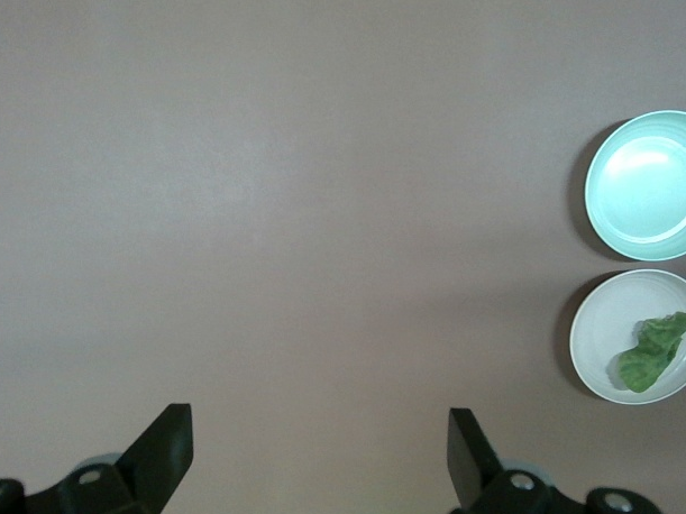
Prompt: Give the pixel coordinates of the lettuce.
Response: (656, 349)

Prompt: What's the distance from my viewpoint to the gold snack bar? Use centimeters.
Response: Not in frame

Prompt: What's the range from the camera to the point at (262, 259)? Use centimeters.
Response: Around 62.3 centimetres

